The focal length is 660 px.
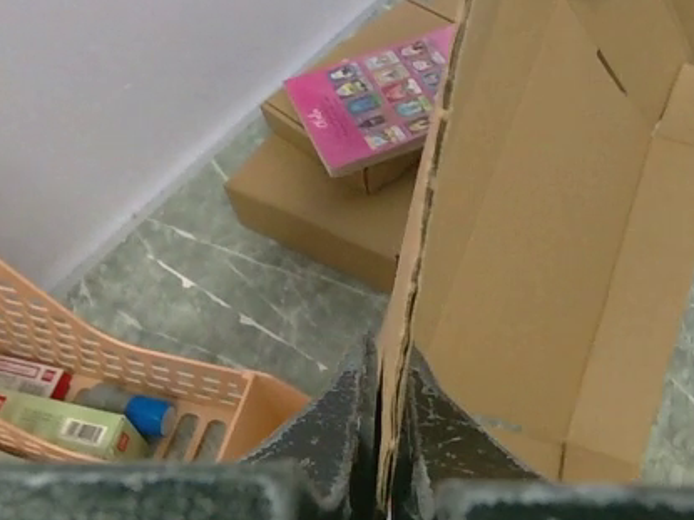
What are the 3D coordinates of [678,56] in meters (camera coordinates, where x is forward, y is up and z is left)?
(0.479, 0.155, -0.251)

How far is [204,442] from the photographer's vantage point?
1.696 ft

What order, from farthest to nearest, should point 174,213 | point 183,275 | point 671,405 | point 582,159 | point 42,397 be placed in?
point 174,213
point 183,275
point 42,397
point 671,405
point 582,159

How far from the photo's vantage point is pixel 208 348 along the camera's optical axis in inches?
22.40

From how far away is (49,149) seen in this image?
1.906 ft

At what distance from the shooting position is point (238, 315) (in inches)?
23.05

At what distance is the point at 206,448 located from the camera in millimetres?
513

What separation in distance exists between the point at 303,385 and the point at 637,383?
0.851 feet

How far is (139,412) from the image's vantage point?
0.506 metres

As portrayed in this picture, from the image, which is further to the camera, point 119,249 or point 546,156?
point 119,249

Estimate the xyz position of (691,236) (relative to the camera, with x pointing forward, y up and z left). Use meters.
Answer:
(0.490, 0.018, -0.268)

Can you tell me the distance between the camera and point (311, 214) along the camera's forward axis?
0.561 meters

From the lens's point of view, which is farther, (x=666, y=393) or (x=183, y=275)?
(x=183, y=275)

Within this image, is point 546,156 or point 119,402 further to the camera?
point 119,402

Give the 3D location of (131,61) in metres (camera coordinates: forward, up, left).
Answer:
(0.606, 0.180, 0.194)

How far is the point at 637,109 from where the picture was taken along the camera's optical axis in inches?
19.24

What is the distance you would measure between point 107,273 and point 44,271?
59mm

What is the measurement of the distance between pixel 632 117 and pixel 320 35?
42.7cm

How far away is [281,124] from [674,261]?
0.351 meters

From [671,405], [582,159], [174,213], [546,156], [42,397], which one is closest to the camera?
[546,156]

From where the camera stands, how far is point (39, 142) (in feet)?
1.871

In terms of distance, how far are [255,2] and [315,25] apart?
0.108 m

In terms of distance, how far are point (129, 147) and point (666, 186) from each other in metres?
0.490
